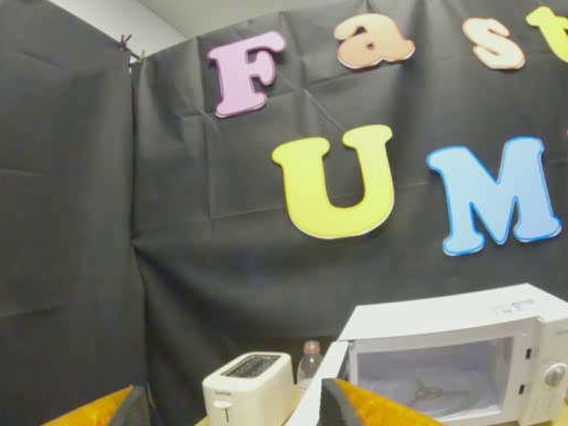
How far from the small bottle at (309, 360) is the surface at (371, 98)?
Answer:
84.2 cm.
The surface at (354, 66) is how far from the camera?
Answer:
106.1 cm.
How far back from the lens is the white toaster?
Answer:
59.0 cm.
